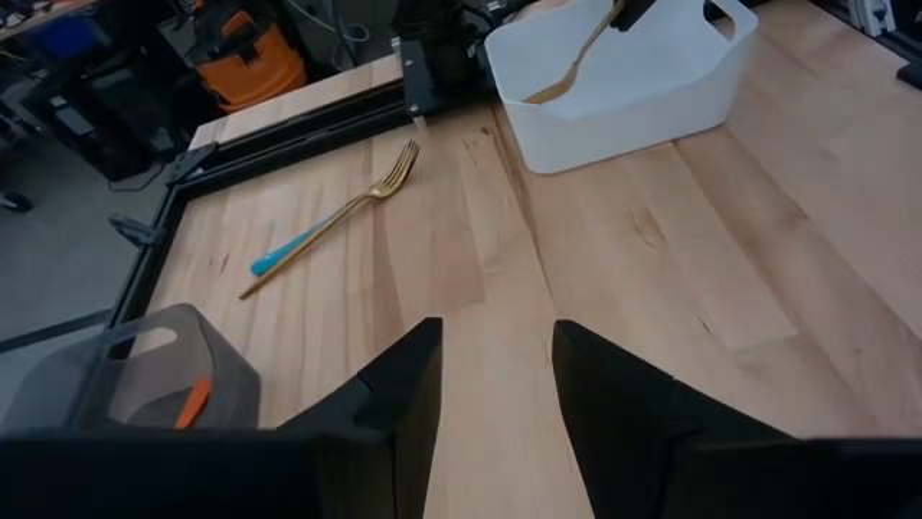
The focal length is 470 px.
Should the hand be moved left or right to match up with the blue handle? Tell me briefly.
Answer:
Looks like left.
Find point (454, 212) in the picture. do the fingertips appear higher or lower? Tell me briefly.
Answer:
In the picture, the fingertips appear lower than point (454, 212).
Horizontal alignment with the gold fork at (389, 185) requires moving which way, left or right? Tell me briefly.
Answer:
Going by the photo, left.
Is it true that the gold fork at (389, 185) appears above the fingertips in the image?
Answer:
Yes.
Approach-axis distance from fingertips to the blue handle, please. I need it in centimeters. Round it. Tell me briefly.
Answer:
33 cm from the fingertips.
